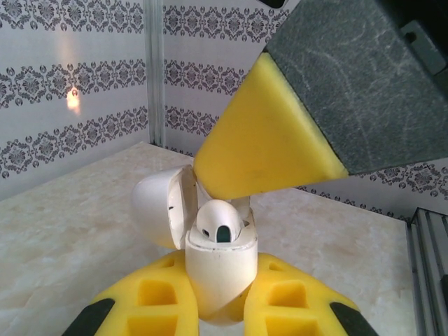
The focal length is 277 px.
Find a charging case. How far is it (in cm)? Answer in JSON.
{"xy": [218, 273], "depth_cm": 6.7}
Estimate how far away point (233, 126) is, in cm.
7.1
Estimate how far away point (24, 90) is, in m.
0.530
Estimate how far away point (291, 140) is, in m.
0.065
